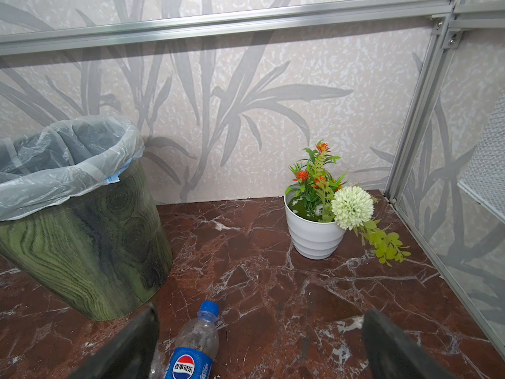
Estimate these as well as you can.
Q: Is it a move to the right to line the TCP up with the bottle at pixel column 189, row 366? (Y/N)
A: N
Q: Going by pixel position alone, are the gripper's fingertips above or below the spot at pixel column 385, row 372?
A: above
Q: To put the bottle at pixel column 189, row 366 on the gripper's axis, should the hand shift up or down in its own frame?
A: down
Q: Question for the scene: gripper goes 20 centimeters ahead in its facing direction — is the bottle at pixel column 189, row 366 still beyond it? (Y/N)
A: N
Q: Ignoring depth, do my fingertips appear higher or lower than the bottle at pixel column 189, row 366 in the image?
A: higher
